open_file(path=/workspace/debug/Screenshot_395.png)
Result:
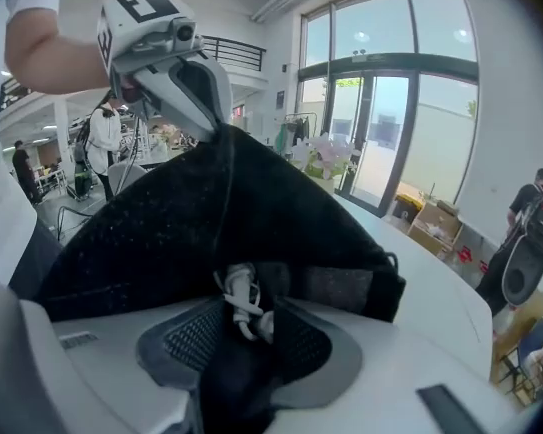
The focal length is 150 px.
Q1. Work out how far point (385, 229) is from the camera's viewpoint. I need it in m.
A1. 0.38

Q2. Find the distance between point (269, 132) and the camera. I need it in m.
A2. 3.86

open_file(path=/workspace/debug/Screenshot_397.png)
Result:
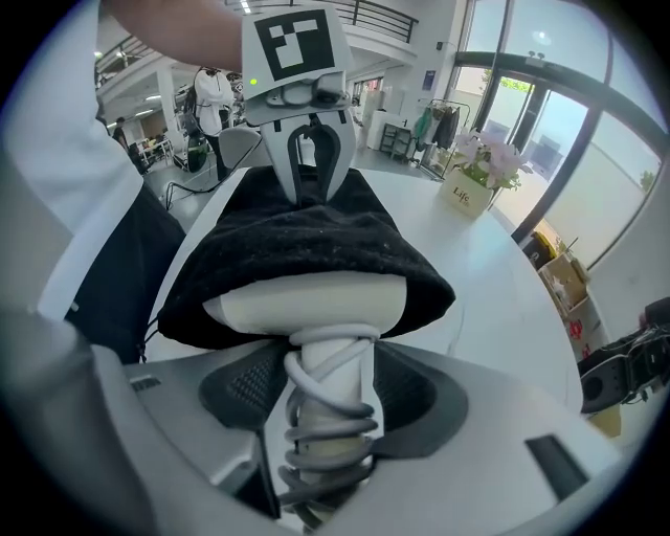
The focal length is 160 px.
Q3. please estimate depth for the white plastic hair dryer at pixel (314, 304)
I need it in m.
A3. 0.08

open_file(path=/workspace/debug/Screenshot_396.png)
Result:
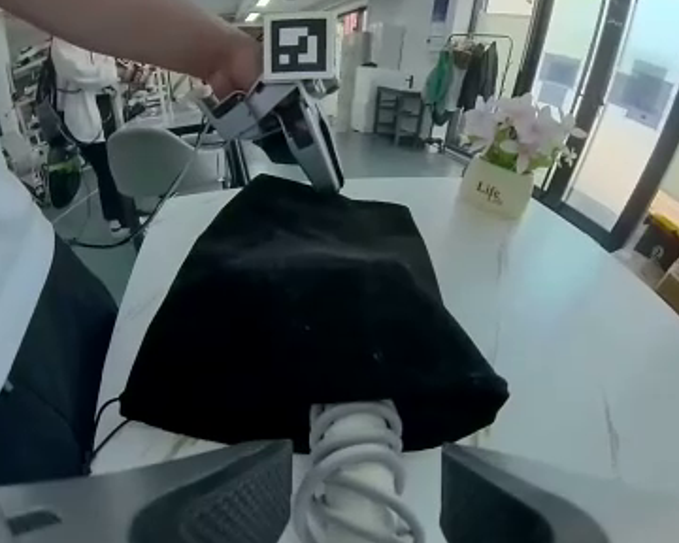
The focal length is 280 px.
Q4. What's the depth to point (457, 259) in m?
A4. 0.33

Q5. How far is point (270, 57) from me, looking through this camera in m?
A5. 0.24

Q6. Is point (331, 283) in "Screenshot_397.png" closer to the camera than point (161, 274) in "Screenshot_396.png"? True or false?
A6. true

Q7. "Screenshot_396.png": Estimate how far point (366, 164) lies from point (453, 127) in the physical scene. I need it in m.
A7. 1.50

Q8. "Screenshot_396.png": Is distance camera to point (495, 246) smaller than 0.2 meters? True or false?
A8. false

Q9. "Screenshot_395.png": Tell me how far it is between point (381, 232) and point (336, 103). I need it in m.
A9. 3.35

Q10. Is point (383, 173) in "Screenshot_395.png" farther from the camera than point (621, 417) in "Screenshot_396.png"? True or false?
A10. true

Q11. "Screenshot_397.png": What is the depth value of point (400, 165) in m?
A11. 2.88

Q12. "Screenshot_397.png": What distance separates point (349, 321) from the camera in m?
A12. 0.08

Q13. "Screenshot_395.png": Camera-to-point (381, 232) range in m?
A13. 0.36

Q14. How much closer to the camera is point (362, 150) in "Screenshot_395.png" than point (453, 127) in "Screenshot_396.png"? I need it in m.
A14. 1.05

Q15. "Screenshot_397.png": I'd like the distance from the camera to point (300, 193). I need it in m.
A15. 0.18

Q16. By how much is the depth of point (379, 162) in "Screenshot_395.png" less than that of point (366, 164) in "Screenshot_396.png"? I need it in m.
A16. 0.80

